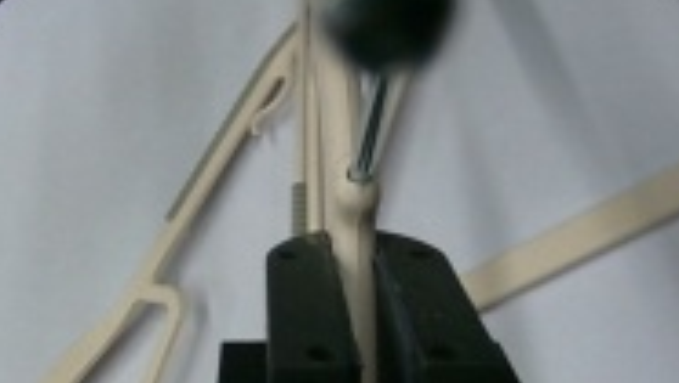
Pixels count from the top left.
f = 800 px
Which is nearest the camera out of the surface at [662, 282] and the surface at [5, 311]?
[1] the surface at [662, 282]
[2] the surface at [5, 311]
1
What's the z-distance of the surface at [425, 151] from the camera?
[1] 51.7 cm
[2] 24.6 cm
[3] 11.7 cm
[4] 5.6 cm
2
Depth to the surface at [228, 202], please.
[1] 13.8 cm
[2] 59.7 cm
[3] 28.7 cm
3
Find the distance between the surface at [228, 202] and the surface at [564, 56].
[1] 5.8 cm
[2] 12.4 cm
2
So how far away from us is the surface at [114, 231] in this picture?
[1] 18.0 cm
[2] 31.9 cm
2
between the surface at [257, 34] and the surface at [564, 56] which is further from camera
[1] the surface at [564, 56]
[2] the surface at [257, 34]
2
